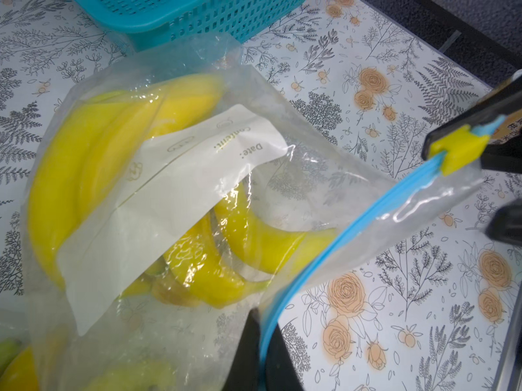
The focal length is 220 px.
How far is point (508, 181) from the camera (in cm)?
29.3
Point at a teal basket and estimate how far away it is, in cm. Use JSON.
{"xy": [148, 22], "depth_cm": 16.7}
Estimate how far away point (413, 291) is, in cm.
23.0
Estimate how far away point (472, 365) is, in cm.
21.3
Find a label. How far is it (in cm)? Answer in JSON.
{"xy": [188, 166], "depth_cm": 13.3}
